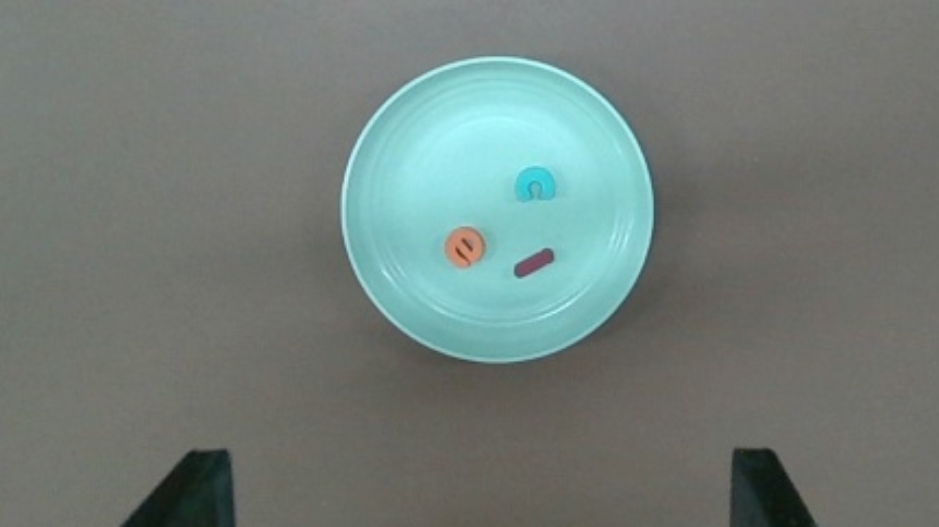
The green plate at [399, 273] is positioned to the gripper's left.
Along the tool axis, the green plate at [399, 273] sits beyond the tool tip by 15.0 inches.
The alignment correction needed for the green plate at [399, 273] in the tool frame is 3.2 inches to the left and 2.1 inches down.
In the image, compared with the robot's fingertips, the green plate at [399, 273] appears higher.
